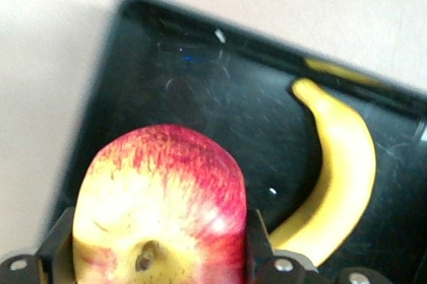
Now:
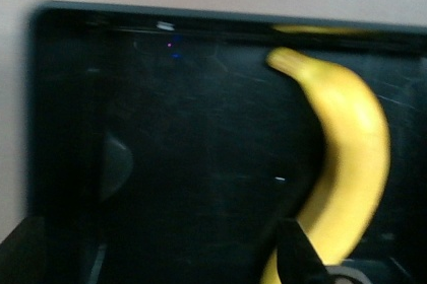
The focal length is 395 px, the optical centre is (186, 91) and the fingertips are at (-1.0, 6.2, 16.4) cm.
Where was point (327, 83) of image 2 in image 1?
[336, 120]
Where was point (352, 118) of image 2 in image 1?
[348, 154]
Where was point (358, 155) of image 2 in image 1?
[345, 186]
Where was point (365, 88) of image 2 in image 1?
[366, 133]
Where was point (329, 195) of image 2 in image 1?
[312, 213]
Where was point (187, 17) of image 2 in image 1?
[240, 34]
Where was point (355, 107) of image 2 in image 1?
[353, 146]
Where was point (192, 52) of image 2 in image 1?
[231, 63]
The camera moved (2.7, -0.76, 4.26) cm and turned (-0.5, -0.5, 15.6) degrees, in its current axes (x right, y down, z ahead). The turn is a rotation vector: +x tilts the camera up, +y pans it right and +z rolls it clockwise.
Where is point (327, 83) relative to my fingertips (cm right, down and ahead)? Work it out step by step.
Match in image 1: (336, 120)
Lens distortion: small
With the camera's turn undone = (336, 120) rotated by (0.5, 0.5, -15.6) degrees = (342, 75)
Shift in x = 342 - 327 = 15 px
Pixels from centre = 342 - 186 = 156 px
Depth = (focal length * move right - pixels from centre * move ahead) / shift = (395 * 2.7 - 156 * 4.26) / 15 = (1066.5 - 664.56) / 15 = 401.94 / 15 = 26.8 cm
Right of the camera = (x - centre x) * depth / focal length = (327 - 186) * 26.8 / 395 = 9.6 cm
Down from the camera = (y - centre y) * depth / focal length = (83 - 91) * 26.8 / 395 = -0.5 cm
Offset = (right, down, depth) - fingertips = (9.6, -0.5, 26.8) - (-1.0, 6.2, 16.4) = (10.6, -6.7, 10.4) cm
Would closing now pinch that exact spot? no
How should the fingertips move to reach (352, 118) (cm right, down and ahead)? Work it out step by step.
Match in image 1: (348, 154)
Lens distortion: small
With the camera's turn undone = (348, 154) rotated by (0.5, 0.5, -15.6) degrees = (362, 104)
Shift in y = 104 - 118 = -14 px
Pixels from centre = 104 - 91 = 13 px
Depth = (focal length * move down - pixels from centre * move ahead) / shift = (395 * (-0.76) - 13 * 4.26) / (-14) = (-300.2 - 55.38) / (-14) = -355.58 / (-14) = 25.4 cm
Right of the camera = (x - centre x) * depth / focal length = (352 - 186) * 25.4 / 395 = 10.7 cm
Down from the camera = (y - centre y) * depth / focal length = (118 - 91) * 25.4 / 395 = 1.7 cm
Offset = (right, down, depth) - fingertips = (10.7, 1.7, 25.4) - (-1.0, 6.2, 16.4) = (11.7, -4.5, 9.0) cm
Would closing now pinch that exact spot? no
